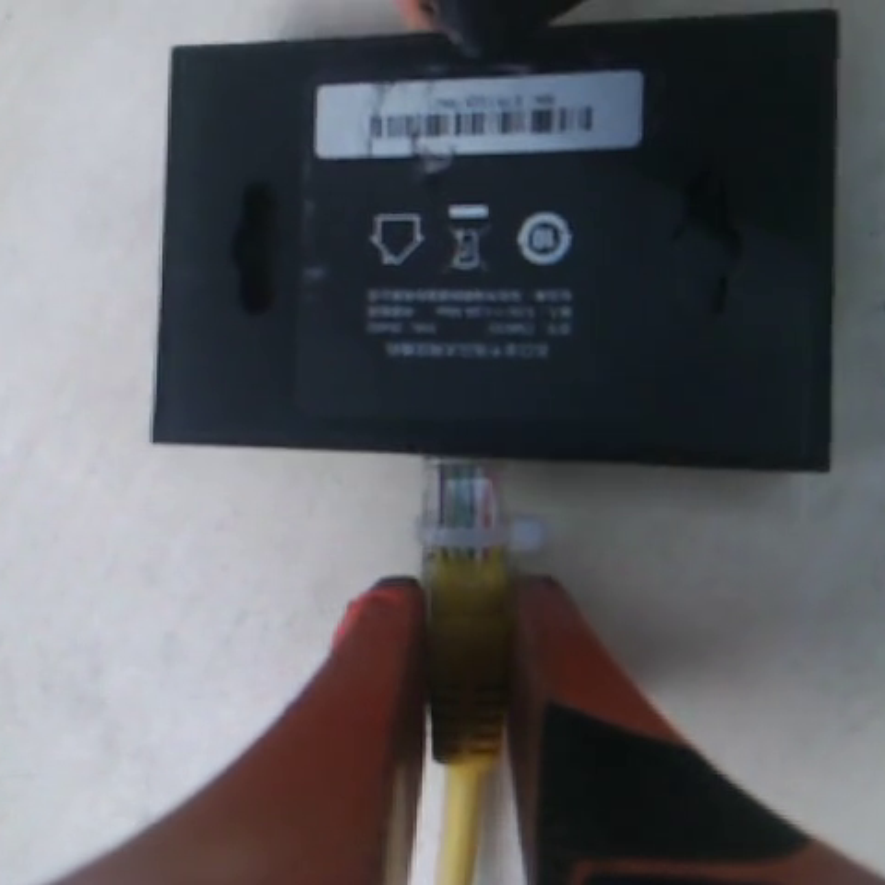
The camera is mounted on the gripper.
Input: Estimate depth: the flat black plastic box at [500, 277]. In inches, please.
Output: 4.2
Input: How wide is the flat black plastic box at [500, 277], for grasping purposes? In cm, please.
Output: 4.7
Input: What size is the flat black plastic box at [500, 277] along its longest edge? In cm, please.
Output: 8.0
